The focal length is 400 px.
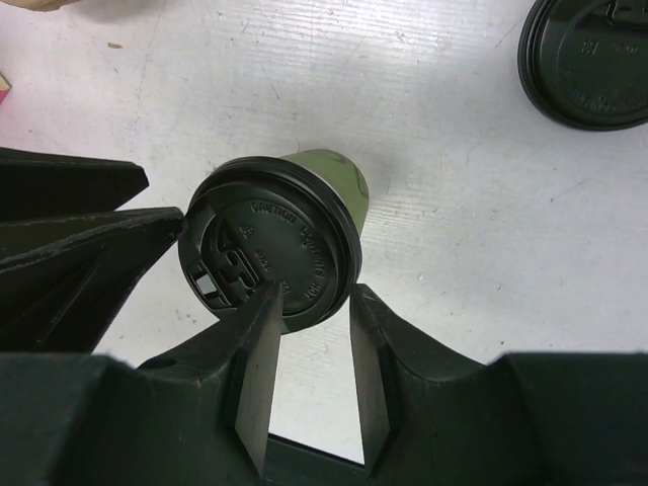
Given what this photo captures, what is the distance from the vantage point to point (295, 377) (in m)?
0.37

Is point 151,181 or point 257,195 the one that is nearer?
point 257,195

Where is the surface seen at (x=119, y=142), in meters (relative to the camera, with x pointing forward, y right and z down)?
(0.322, -0.164, -0.081)

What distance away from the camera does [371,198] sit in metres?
0.28

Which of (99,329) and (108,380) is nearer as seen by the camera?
(108,380)

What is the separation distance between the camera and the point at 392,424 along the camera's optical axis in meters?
0.07

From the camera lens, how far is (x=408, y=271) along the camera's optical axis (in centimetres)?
29.4

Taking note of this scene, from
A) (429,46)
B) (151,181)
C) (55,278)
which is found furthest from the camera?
(151,181)

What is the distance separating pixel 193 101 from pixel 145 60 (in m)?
0.05

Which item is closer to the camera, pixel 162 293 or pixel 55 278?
pixel 55 278

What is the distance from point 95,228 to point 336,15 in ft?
0.64

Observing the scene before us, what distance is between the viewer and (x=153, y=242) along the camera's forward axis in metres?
0.15

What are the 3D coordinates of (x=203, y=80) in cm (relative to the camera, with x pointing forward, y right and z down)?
(28.2, -8.4, -11.4)

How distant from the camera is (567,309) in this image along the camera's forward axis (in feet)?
0.89

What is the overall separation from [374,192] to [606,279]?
0.16 m

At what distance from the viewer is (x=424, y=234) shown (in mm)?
279

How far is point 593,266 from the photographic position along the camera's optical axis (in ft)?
0.84

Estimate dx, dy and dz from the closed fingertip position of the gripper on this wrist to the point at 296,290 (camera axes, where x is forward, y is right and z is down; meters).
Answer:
(0.034, -0.009, 0.003)

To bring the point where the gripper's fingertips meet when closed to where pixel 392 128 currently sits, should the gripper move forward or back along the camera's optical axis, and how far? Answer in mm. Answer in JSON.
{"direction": "forward", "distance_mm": 109}

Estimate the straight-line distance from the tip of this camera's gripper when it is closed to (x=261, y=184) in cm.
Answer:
5.0

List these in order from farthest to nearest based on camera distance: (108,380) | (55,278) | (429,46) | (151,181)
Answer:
(151,181)
(429,46)
(55,278)
(108,380)

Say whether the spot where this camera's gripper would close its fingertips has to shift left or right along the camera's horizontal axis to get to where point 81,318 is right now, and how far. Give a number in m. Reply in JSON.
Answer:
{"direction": "left", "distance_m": 0.080}

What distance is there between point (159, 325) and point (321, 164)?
271mm

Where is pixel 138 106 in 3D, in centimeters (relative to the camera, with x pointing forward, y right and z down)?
(30.5, -14.1, -10.4)

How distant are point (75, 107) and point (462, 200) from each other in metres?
0.31

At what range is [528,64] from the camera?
8.40 inches

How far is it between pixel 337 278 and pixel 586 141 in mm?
175
